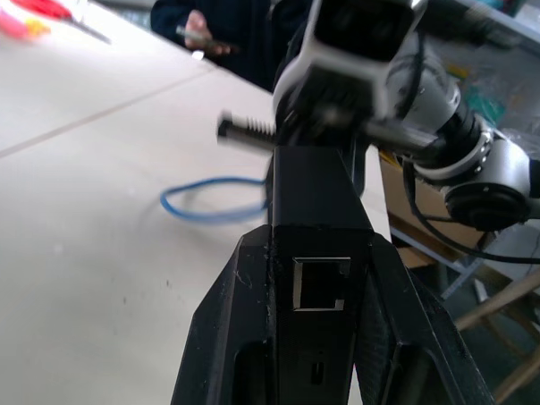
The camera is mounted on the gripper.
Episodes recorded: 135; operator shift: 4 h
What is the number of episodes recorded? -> 135 episodes
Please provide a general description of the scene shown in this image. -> The image shows a pale tabletop viewed past black gripper hardware in the foreground, with a blue loop lying on the surface. A white and black robotic arm is visible towards the upper right. In the background, a person in dark clothing stands at the table's edge, beside an area with assorted items.
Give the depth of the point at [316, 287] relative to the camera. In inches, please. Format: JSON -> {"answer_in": 3.0}
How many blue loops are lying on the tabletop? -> There is one blue loop on the tabletop.
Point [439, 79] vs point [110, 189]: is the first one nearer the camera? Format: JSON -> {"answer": true}
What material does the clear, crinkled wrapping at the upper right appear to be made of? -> It appears to be made of transparent plastic.
